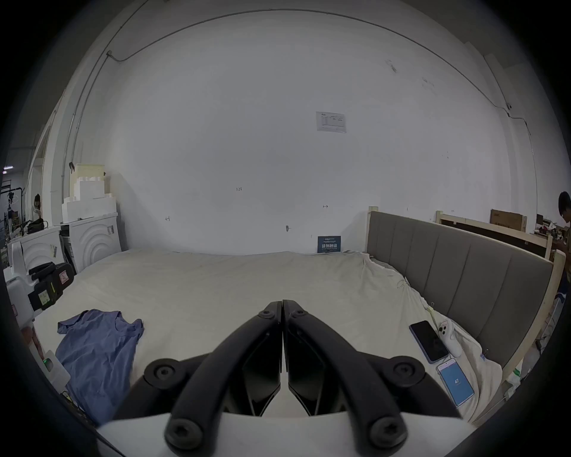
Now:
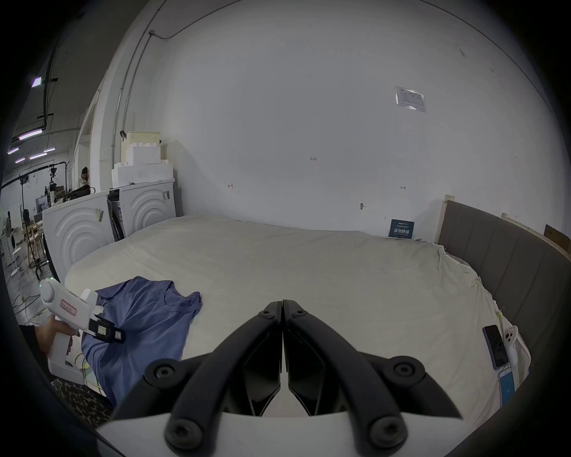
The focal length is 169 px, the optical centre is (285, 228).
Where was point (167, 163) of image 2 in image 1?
[110, 197]
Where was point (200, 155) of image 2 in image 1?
[140, 189]
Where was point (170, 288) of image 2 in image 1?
[119, 317]
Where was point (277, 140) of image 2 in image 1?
[207, 173]
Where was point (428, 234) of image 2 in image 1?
[356, 245]
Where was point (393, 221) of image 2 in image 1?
[320, 238]
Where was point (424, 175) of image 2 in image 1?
[346, 191]
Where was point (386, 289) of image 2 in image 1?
[301, 302]
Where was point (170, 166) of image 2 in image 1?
[113, 200]
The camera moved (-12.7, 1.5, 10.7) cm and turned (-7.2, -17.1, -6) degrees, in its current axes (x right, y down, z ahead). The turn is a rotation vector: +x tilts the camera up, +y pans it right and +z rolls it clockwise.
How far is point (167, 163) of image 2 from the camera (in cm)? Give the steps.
Same point in image 1: (110, 197)
Lens distortion: too large to triangulate
Estimated depth ≈ 125.2 cm
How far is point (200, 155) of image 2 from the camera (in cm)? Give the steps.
Same point in image 1: (140, 189)
Lens distortion: too large to triangulate
Estimated depth ≈ 128.1 cm
